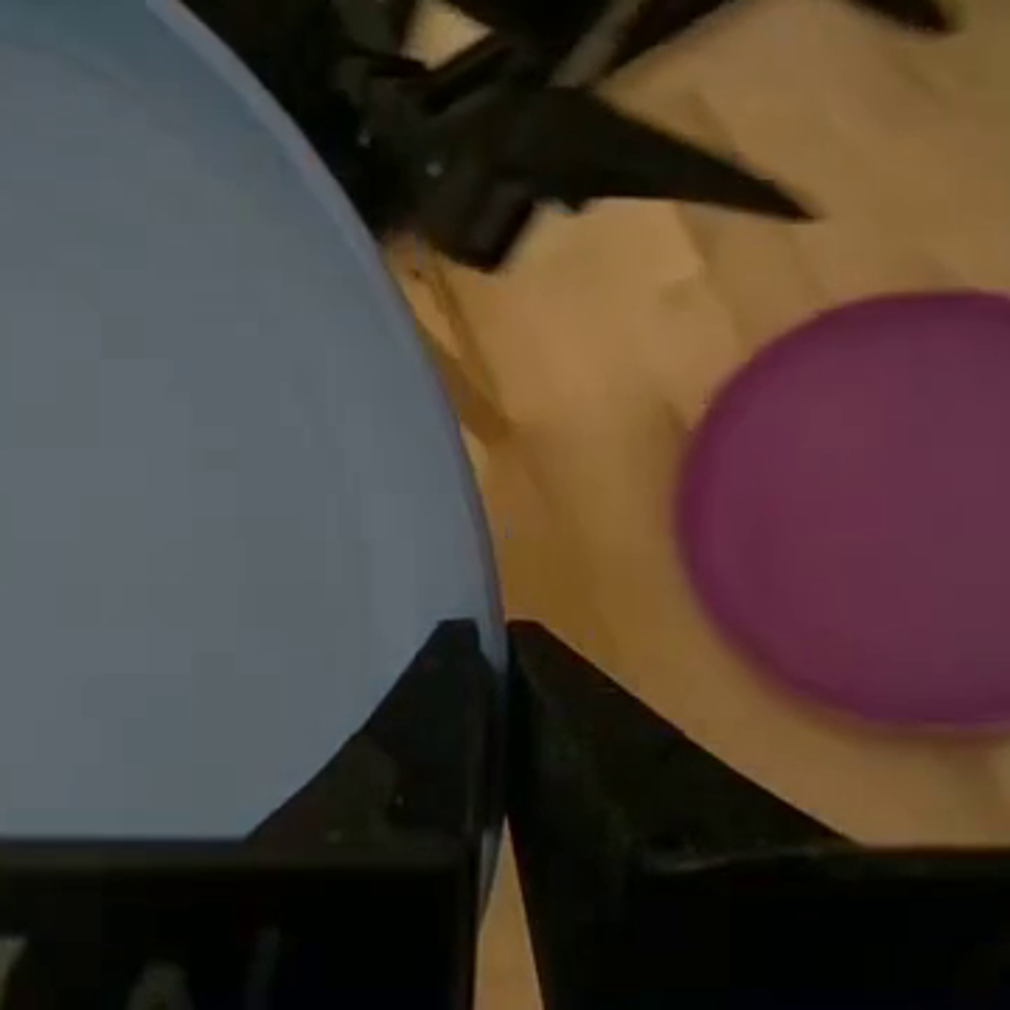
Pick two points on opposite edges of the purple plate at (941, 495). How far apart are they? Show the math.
Physical span: about 19.0 cm
Edge pixels: (942, 293), (942, 725)
Span in pixels = 725 - 293 = 432 px
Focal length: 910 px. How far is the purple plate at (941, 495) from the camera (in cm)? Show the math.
Distance from the camera = focal length * physical span / span in pixels = 910 * 19.0 / 432 = 40.0 cm
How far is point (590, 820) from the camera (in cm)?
6.9
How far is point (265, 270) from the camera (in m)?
0.118
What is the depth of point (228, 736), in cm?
13.5
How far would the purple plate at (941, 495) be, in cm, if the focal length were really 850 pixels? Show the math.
Distance from the camera = focal length * physical span / span in pixels = 850 * 19.0 / 432 = 37.4 cm
